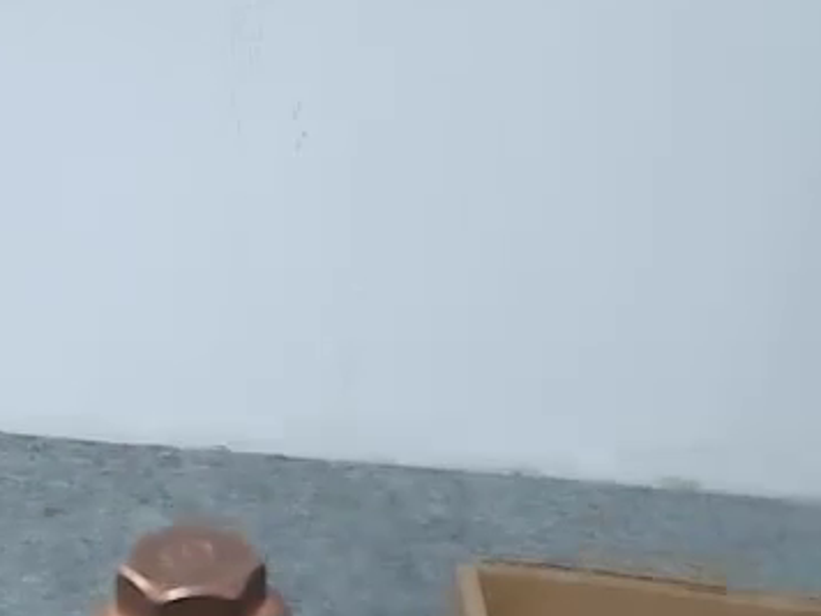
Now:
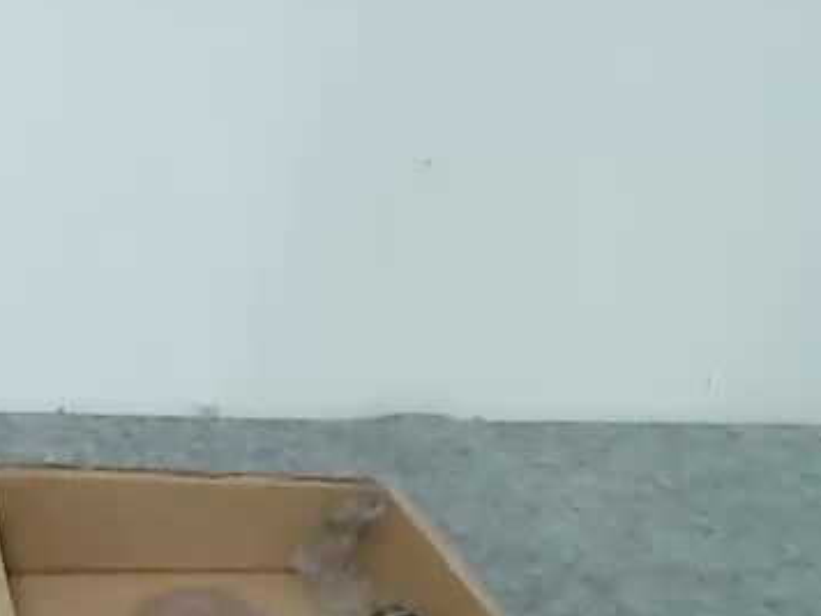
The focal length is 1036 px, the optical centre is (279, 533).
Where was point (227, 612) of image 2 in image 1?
moved
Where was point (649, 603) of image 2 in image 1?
out of view
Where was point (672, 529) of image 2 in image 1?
out of view
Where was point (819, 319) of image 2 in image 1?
out of view
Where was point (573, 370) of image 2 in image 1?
out of view
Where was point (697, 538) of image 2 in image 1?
out of view
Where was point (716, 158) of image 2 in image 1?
out of view
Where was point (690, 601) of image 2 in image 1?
out of view
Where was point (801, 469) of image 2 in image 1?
out of view
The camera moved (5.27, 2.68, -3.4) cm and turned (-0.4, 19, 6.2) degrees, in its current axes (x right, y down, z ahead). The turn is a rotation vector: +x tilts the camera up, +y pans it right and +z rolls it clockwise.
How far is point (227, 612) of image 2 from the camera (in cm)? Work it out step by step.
In image 1: it moved, so can't triangulate
Depth ~ 11.6 cm
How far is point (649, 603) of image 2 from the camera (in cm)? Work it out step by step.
In image 1: out of view, so can't triangulate
Depth ~ 46.5 cm
